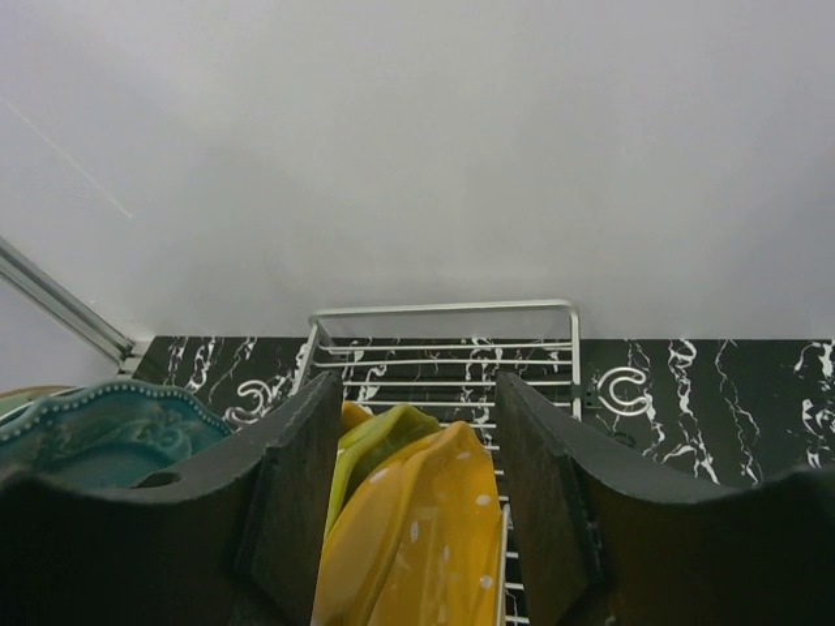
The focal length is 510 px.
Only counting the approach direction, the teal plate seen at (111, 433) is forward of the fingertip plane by 4 cm.
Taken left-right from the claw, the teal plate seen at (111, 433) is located 16 cm to the left.
